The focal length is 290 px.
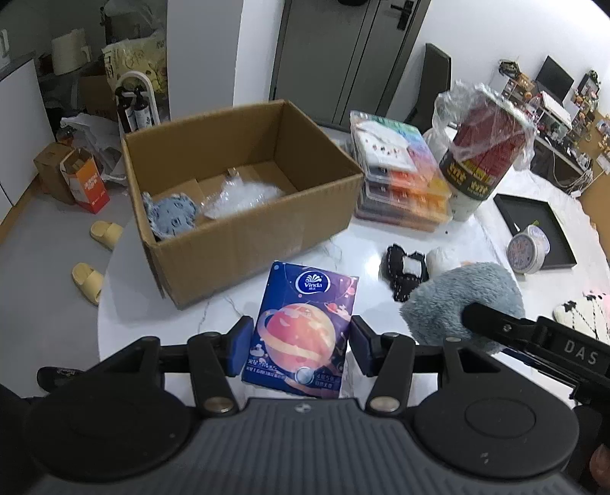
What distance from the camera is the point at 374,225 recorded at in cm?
36.4

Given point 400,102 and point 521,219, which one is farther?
point 400,102

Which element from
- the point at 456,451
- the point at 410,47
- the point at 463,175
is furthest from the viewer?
the point at 410,47

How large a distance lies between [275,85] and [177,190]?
1.683 metres

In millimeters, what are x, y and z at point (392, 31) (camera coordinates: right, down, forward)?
(530, -1315, 1222)

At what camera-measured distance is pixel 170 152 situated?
0.914 feet

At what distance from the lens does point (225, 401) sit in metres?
0.061

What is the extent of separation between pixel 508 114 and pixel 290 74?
1.667m

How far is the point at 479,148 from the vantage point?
288 mm

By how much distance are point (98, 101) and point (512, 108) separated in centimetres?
168.6

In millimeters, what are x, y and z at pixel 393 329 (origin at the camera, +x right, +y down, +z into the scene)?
(96, 79, 281)

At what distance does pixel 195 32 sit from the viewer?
2.048 feet

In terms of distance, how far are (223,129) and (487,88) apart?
1.204 feet

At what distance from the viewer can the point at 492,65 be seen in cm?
120.9

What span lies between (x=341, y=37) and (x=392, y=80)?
0.428 meters

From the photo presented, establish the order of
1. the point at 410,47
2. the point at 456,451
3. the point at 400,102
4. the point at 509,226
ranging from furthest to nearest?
the point at 400,102, the point at 410,47, the point at 509,226, the point at 456,451

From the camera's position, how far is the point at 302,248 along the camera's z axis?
0.934ft

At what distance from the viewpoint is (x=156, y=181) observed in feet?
0.971

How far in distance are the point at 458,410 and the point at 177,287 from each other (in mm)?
210

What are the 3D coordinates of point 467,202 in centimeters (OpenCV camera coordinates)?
(25.5, -8.0, 37.8)

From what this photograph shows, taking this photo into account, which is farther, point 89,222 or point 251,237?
point 89,222

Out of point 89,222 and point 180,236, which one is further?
point 89,222

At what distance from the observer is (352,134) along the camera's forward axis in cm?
40.8
